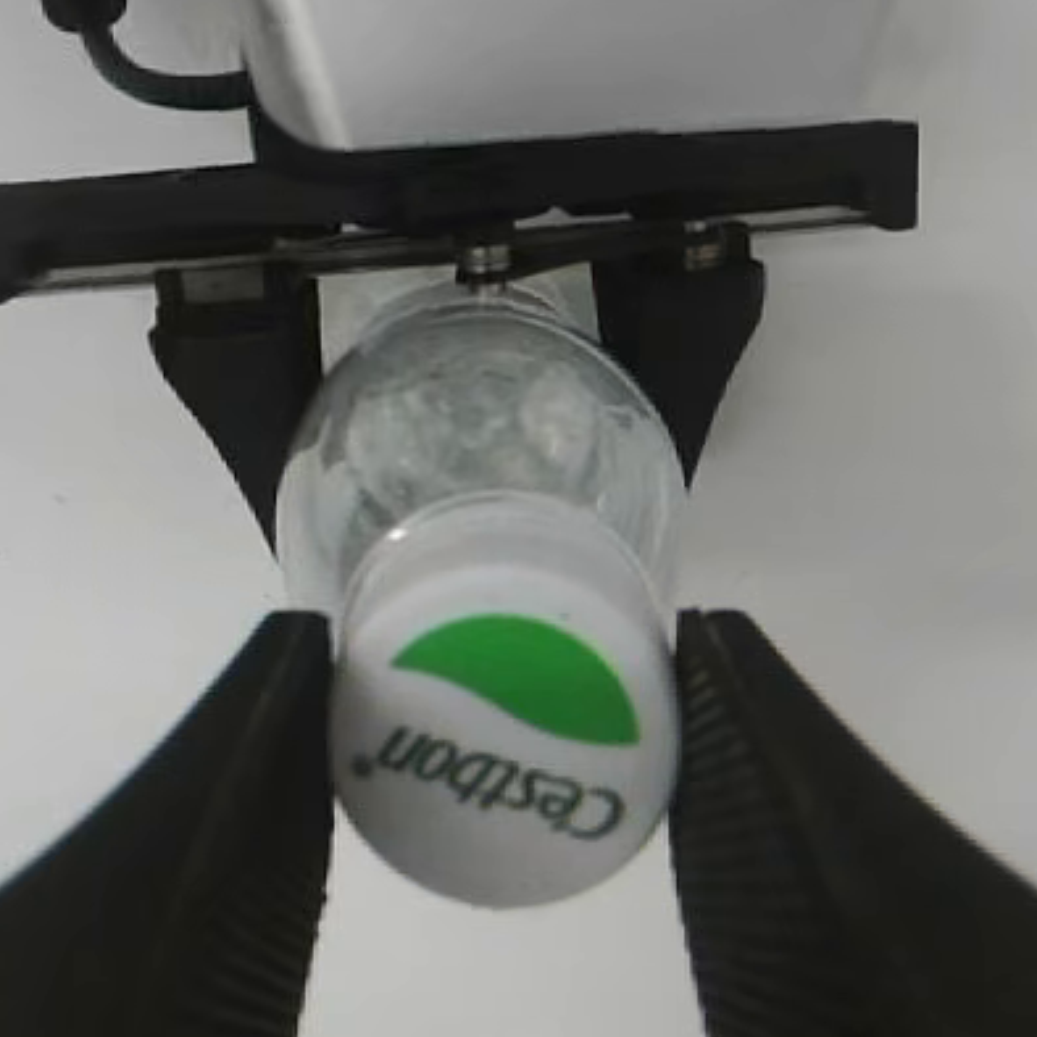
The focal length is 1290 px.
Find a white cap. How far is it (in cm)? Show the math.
Pixel: (504, 704)
Endpoints: (505, 496), (505, 906)
Size in the image = 906 - 496 = 410 px
Real size ≈ 3.3 cm
Depth = focal length * real size / size in the image = 1290 * 3.3 / 410 = 10.4 cm
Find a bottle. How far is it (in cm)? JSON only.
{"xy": [480, 756], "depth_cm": 10.0}
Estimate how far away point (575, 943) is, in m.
0.292
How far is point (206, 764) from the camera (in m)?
0.090
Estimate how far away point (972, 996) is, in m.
0.064
